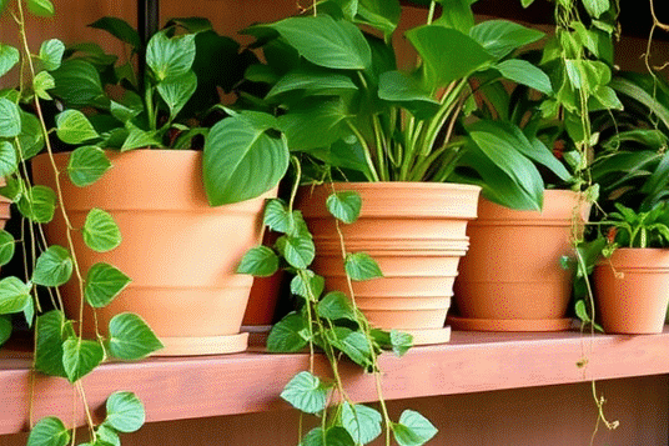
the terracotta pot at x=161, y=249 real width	0.27 m
